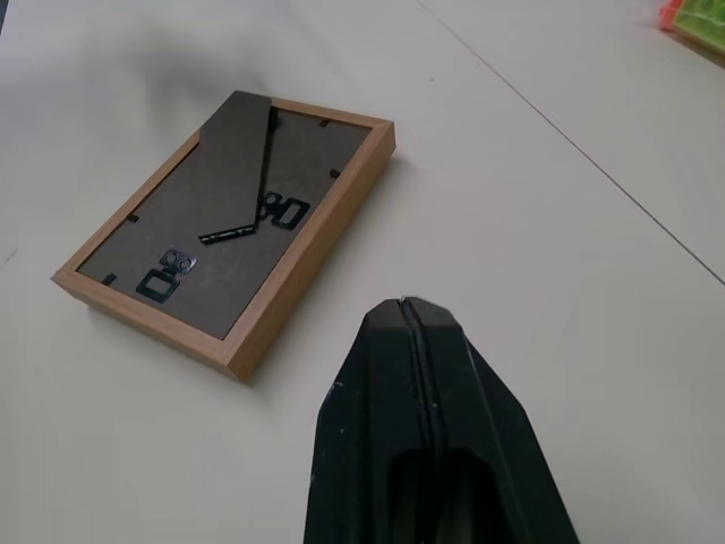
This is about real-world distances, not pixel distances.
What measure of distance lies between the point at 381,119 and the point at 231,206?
92 millimetres

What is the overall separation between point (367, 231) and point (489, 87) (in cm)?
14.1

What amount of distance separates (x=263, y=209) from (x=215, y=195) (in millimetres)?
29

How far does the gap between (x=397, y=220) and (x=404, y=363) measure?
6.42 inches

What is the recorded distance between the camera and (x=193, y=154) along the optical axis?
24.6 cm

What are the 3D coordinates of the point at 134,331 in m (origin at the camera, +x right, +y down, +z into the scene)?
(-0.107, 0.029, 0.214)

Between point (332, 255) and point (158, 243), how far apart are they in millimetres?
84

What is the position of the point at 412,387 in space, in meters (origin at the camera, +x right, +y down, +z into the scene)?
(0.008, 0.017, 0.065)

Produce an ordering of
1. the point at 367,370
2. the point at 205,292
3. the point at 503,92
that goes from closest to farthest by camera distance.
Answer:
the point at 367,370
the point at 205,292
the point at 503,92

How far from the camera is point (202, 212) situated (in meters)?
0.22

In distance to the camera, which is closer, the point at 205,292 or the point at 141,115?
the point at 205,292

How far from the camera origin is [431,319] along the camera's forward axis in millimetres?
78

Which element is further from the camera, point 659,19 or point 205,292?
point 659,19

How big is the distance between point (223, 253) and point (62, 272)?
3.22 inches

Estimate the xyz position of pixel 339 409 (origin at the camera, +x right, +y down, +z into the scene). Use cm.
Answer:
(-0.3, 2.0, 6.5)

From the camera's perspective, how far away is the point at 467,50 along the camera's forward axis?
317 millimetres

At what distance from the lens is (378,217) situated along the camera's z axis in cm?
23.0

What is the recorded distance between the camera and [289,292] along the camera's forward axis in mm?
195

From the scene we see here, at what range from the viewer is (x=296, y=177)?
225 millimetres

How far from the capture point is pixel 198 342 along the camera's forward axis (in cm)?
17.7

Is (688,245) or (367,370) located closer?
(367,370)

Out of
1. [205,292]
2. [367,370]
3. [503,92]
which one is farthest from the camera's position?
[503,92]

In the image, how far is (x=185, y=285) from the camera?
19.6 cm
